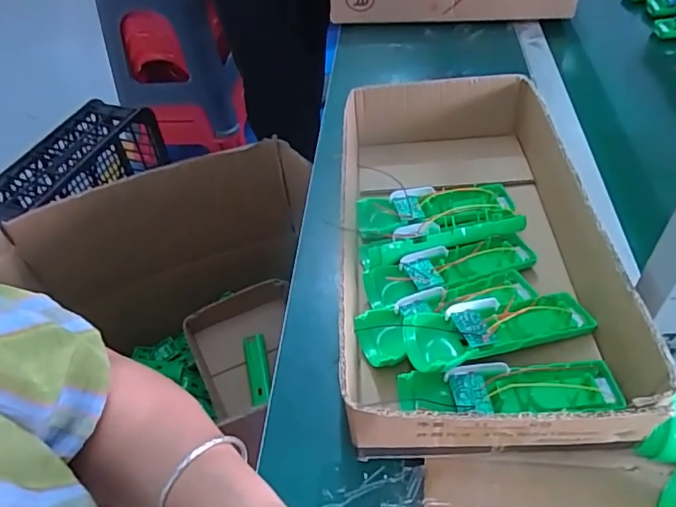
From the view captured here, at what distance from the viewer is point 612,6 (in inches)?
41.31

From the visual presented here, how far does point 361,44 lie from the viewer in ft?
2.975

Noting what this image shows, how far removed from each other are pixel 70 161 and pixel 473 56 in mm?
794

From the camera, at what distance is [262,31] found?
4.194 feet

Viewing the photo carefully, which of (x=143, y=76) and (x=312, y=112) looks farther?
(x=143, y=76)

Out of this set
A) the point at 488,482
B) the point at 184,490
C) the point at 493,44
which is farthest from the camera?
the point at 493,44

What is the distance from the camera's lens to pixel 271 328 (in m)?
1.131

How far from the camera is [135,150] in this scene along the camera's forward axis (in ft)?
4.086

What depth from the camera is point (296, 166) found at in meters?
0.948

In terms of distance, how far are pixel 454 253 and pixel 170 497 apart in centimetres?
33.8

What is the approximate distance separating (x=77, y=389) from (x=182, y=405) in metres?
0.061

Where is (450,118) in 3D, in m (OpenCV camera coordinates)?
(0.141, -0.168, 0.660)

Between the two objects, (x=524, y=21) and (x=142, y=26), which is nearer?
(x=524, y=21)

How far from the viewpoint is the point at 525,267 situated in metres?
0.509

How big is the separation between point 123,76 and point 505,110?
1.512m

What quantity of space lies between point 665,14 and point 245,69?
0.956 meters

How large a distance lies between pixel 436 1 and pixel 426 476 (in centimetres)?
78.7

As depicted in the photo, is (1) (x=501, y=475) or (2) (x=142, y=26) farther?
(2) (x=142, y=26)

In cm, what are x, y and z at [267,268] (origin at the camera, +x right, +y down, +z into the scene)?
(-14.5, 3.0, 108.4)

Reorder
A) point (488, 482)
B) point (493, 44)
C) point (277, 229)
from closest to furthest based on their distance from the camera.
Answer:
1. point (488, 482)
2. point (493, 44)
3. point (277, 229)

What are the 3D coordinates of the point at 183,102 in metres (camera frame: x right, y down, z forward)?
(-0.528, -0.516, 1.815)

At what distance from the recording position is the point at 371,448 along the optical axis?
39.3 cm

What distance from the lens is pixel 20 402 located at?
9.92 inches
